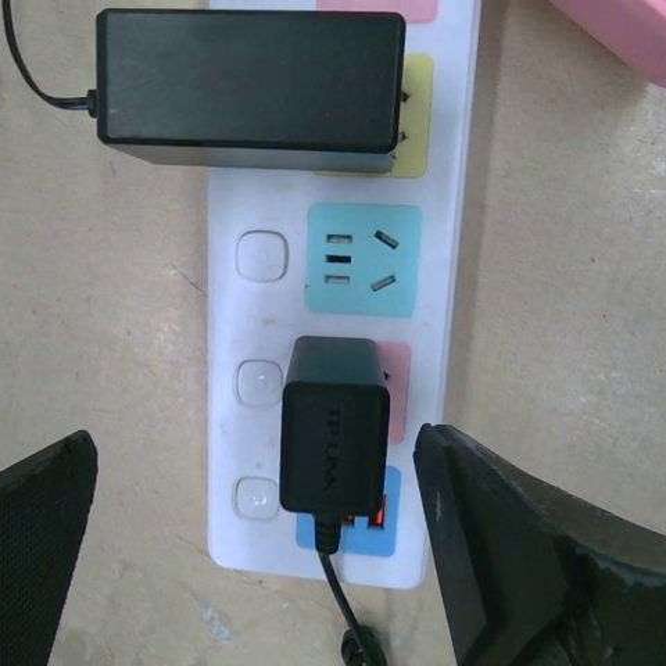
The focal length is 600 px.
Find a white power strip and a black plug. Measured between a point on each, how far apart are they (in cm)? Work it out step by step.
White power strip: pixel (294, 221), depth: about 18.3 cm
Black plug: pixel (335, 398), depth: about 14.1 cm
Difference across the image: about 5.1 cm
Depth difference = 18.3 - 14.1 = 4.2 cm
Total distance = sqrt(difference across the image^2 + depth difference^2) = sqrt(5.1^2 + 4.2^2) = 6.6 cm
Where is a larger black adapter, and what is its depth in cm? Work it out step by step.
Pixel: (233, 89)
Edge pixels: (98, 84), (400, 93)
Size in the image = sqrt((400 - 98)^2 + (93 - 84)^2) = 302 px
True size: about 6.9 cm
Depth = focal length * true size / size in the image = 600 * 6.9 / 302 = 13.7 cm
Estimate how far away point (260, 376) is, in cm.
19.7
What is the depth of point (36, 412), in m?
0.25
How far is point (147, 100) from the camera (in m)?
0.14
